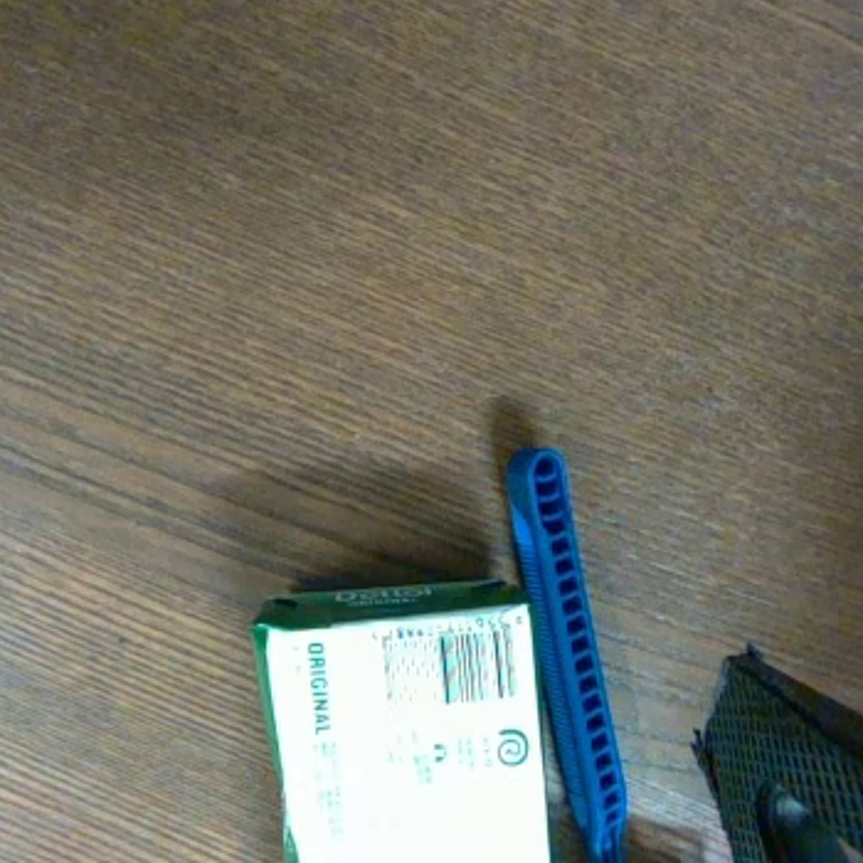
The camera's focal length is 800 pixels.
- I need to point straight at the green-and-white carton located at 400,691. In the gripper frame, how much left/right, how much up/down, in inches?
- Aligning the claw with the green-and-white carton located at 400,691 in the end effector's frame takes 0.6 in to the right and 1.7 in down.
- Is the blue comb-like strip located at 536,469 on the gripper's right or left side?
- That's right.
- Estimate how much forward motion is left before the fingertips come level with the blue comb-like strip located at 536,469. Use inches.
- The blue comb-like strip located at 536,469 is 3.2 in ahead.
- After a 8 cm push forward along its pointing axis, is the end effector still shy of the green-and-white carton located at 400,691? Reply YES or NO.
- NO
